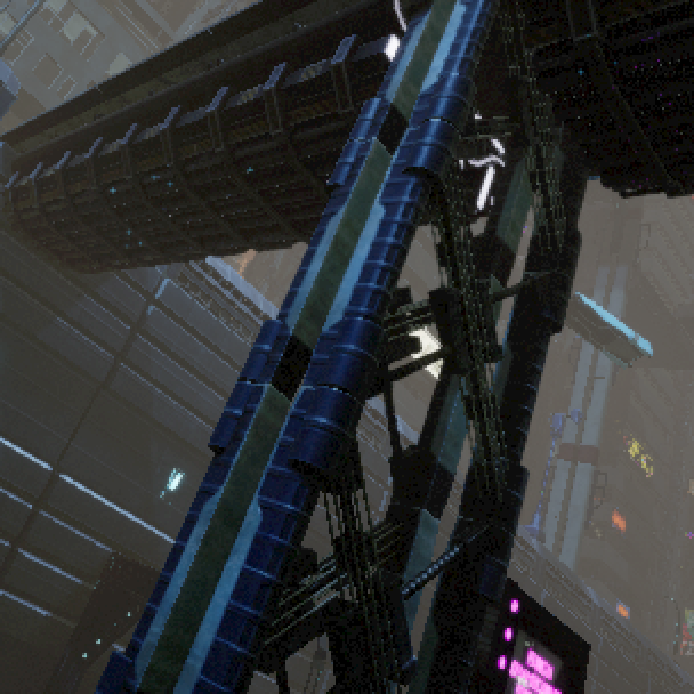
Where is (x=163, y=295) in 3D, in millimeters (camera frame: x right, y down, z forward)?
(-5295, -1515, 20500)

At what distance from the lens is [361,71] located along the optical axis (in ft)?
30.3

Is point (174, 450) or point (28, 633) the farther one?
point (174, 450)

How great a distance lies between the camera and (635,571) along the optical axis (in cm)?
6693

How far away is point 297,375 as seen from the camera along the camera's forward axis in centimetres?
685

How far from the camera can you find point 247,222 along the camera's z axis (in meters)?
12.6

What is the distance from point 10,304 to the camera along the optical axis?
17107 millimetres

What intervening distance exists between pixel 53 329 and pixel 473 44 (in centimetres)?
1385

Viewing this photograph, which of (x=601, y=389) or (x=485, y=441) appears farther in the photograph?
(x=601, y=389)

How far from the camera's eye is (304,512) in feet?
19.0

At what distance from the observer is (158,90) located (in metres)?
13.2

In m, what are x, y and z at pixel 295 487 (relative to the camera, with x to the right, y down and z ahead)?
(-0.42, 1.02, 5.82)

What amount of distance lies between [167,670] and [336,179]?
4732mm

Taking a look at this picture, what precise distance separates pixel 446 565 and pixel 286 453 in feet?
6.89

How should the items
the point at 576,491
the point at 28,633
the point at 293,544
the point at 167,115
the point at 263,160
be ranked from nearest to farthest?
the point at 293,544
the point at 263,160
the point at 167,115
the point at 28,633
the point at 576,491

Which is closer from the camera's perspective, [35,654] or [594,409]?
[35,654]

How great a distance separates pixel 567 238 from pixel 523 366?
1.73 m

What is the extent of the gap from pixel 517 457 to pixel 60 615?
1489cm

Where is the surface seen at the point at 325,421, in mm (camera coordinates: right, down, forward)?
(-199, 538, 5931)

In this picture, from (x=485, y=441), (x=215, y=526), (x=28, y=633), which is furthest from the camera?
(x=28, y=633)

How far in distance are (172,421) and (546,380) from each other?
48290 mm

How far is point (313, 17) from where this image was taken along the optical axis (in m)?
10.4

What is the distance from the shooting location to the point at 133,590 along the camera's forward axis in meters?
18.3
